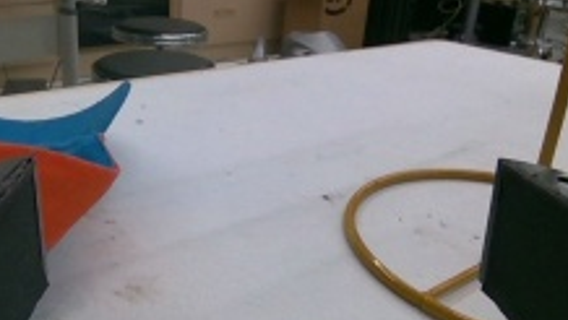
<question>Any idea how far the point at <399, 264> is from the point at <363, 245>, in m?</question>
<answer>0.017 m</answer>
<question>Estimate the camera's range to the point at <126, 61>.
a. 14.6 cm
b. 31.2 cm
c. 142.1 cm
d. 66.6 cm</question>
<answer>c.</answer>
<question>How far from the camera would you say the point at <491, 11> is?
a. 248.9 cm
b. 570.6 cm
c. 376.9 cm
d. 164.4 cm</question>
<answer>c.</answer>
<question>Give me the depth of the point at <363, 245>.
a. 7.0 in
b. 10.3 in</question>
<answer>b.</answer>
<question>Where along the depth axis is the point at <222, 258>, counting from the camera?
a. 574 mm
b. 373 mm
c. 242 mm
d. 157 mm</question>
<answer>c.</answer>
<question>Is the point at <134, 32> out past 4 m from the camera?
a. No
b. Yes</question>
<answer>a.</answer>
